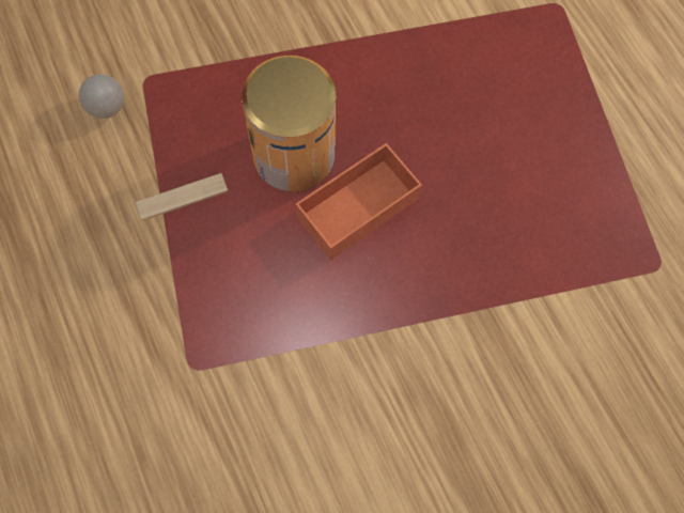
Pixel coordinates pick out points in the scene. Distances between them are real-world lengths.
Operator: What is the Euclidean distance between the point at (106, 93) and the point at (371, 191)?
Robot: ~25.2cm
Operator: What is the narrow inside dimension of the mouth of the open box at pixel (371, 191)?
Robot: ~4.7cm
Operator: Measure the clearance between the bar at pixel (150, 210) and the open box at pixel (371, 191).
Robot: ~6.7cm
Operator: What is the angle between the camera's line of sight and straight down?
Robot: ~20°
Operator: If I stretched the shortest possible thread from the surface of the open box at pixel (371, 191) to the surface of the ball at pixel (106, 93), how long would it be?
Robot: ~19.1cm
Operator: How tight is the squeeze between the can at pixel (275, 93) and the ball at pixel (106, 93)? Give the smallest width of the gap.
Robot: ~12.6cm
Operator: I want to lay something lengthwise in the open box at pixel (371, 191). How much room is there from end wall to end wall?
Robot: ~9.5cm
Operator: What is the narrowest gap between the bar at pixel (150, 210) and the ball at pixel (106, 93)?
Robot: ~8.5cm
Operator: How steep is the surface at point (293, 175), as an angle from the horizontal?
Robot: ~90°
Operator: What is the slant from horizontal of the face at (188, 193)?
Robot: ~0°
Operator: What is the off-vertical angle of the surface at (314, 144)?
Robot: ~0°
